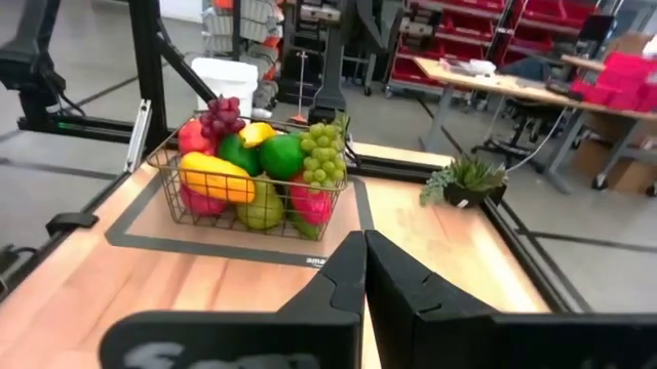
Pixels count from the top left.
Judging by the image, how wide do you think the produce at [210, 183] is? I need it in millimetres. It's about 56 millimetres across.
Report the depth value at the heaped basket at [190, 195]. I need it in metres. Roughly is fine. It's roughly 0.50 metres from the lens.
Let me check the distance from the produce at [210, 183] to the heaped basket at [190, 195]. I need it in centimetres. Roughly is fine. My estimate is 6 centimetres.
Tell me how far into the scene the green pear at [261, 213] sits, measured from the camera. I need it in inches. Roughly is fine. The green pear at [261, 213] sits about 20 inches away.
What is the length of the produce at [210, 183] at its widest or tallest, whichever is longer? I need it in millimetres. I make the produce at [210, 183] about 105 millimetres.
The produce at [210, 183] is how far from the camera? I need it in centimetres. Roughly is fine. Approximately 47 centimetres.
